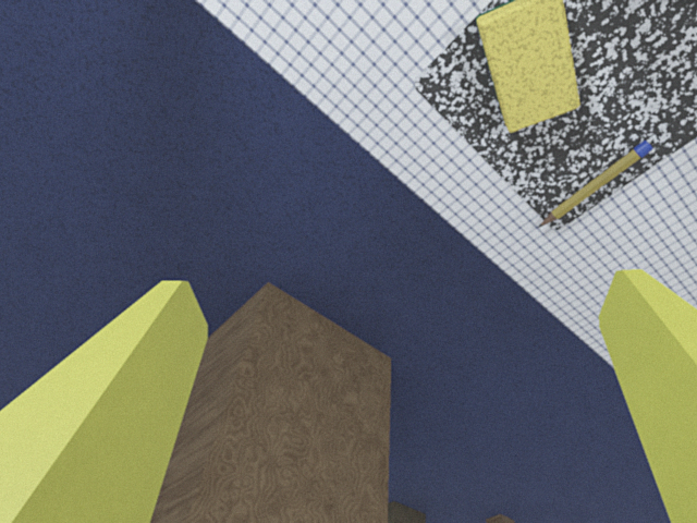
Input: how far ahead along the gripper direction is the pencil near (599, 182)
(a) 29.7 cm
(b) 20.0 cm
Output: a
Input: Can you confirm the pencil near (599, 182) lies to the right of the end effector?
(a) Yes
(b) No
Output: a
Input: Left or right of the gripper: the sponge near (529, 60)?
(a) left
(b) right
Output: b
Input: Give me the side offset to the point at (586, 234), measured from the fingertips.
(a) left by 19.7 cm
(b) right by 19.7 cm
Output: b
